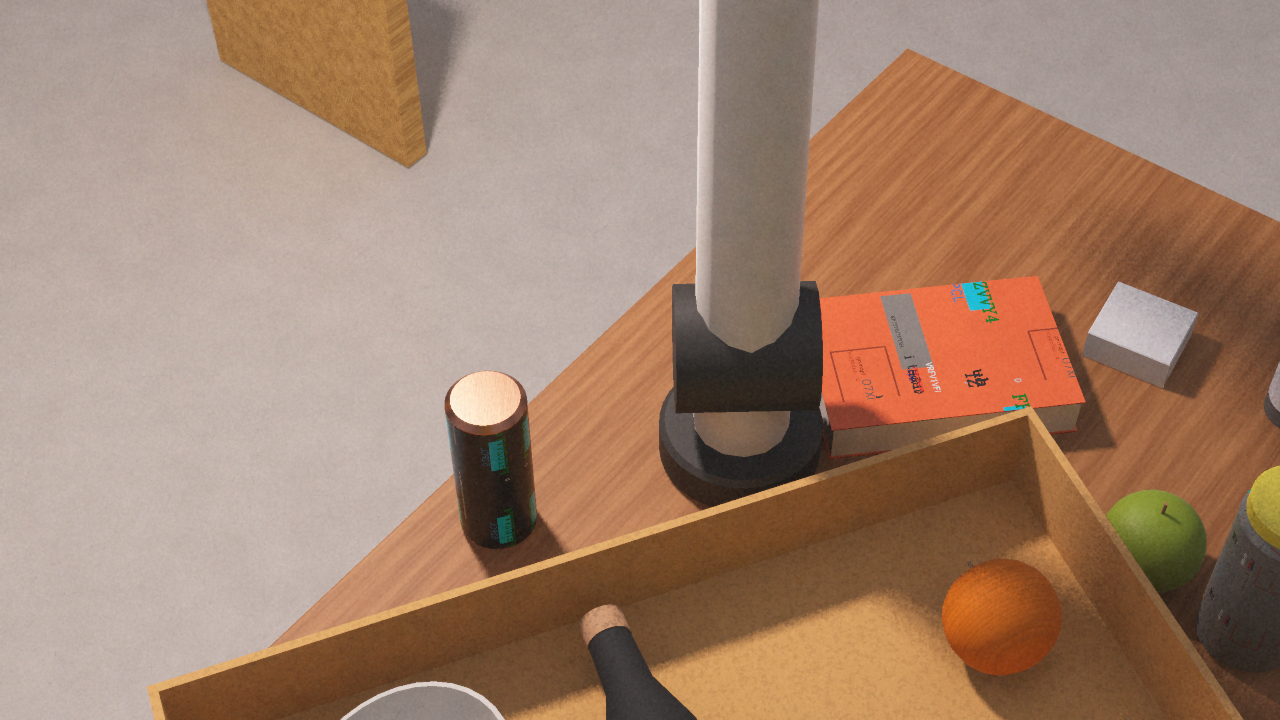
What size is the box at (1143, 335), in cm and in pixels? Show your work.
True span ≈ 6.6 cm
Edge pixels: (1097, 316), (1182, 351)
Apparent span = √((1182 - 1097)² + (351 - 316)²) = 92 px
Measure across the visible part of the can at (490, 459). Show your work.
True span ≈ 5.2 cm
Edge pixels: (452, 464), (531, 454)
Apparent span = √((531 - 452)² + (464 - 454)²) = 80 px
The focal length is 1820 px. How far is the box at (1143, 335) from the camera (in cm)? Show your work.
Depth = focal length · true span / apparent span = 1820 · 6.6 / 92 = 130.6 cm
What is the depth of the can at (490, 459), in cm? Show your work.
Depth = focal length · true span / apparent span = 1820 · 5.2 / 80 = 118.3 cm
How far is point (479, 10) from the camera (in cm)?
265.4
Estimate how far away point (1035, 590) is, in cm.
113.3
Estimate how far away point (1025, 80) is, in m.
2.54
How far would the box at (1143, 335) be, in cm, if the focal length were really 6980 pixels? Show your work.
Depth = focal length · true span / apparent span = 6980 · 6.6 / 92 = 500.7 cm
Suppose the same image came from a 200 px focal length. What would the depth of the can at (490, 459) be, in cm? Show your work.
Depth = focal length · true span / apparent span = 200 · 5.2 / 80 = 13.0 cm
